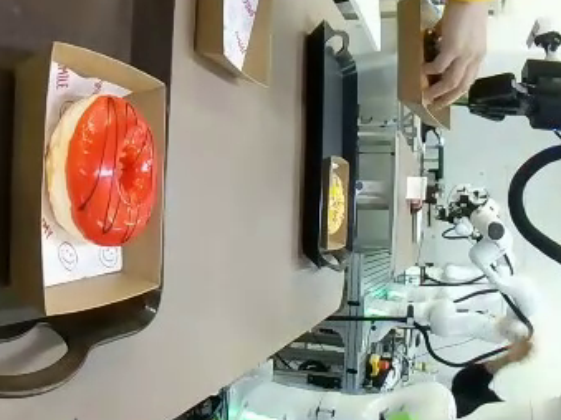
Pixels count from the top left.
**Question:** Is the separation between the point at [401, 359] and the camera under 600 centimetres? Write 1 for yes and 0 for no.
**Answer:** 1

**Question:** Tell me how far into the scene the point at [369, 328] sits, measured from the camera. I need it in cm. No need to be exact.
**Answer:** ~278 centimetres

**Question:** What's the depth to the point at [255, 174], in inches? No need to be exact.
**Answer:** ~27 inches

